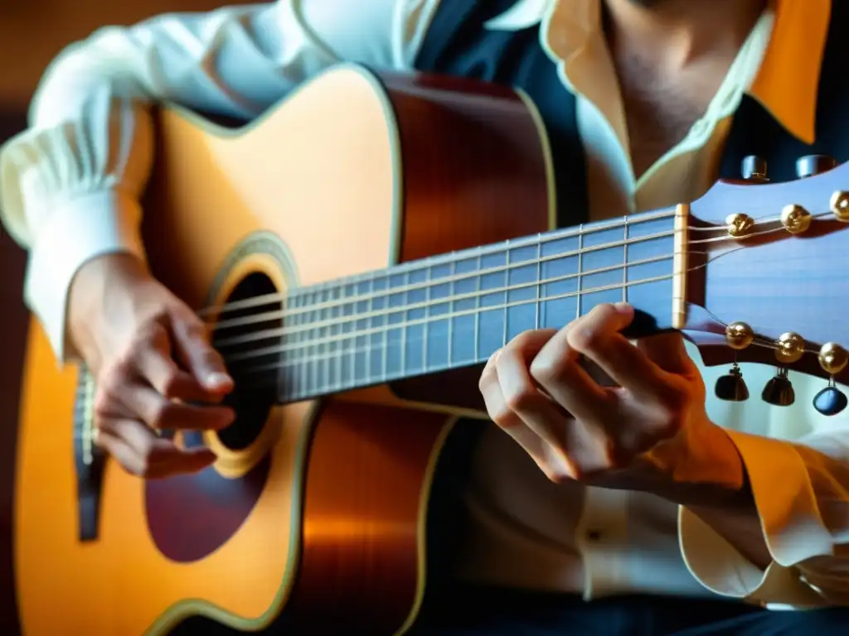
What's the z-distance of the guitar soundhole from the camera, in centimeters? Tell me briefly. It's roughly 85.9 centimetres from the lens.
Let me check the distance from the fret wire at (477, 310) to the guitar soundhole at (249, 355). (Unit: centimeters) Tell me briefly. It's about 20.6 centimetres.
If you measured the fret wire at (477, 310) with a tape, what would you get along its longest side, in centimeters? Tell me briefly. 5.3 centimetres end to end.
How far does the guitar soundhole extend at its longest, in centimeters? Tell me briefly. That's around 10.7 centimetres.
